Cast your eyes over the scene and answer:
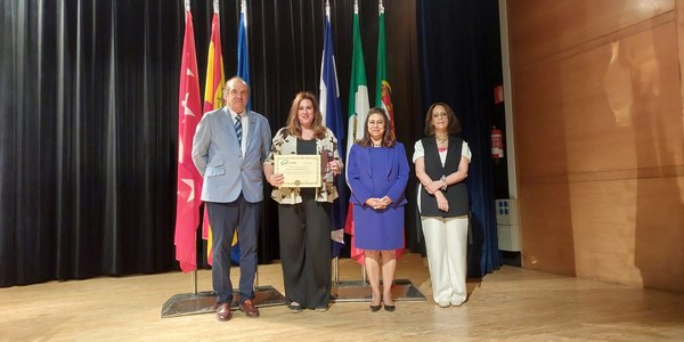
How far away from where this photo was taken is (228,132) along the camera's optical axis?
8.73ft

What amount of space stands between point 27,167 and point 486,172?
432 cm

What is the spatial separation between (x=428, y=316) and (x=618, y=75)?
240cm

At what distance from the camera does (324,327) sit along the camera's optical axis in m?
2.37

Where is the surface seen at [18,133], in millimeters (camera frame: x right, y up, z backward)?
(-3004, 344, -4012)

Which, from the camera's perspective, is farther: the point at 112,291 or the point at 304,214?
the point at 112,291

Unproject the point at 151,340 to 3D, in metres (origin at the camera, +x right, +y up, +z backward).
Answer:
(-0.98, -0.87, -2.23)

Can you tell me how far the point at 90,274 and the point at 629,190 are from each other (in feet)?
15.7

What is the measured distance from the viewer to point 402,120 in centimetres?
571

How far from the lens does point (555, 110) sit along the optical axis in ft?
12.7

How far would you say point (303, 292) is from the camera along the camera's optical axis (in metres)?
2.79

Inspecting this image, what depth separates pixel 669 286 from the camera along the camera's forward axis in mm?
2994

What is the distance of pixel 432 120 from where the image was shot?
291 centimetres

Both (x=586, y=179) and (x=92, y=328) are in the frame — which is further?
(x=586, y=179)

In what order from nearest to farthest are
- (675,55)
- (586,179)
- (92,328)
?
(92,328)
(675,55)
(586,179)

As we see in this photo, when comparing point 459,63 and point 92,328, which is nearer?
point 92,328

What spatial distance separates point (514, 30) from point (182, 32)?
3461 mm

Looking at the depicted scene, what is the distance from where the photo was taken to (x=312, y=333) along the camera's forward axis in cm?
227

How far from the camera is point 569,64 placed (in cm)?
373

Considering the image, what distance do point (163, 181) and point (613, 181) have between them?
4.12m

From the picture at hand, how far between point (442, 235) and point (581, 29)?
2.24 metres

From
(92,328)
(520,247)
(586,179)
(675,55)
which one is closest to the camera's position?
(92,328)

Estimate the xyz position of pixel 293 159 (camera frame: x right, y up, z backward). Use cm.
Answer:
(-29, 7, -258)
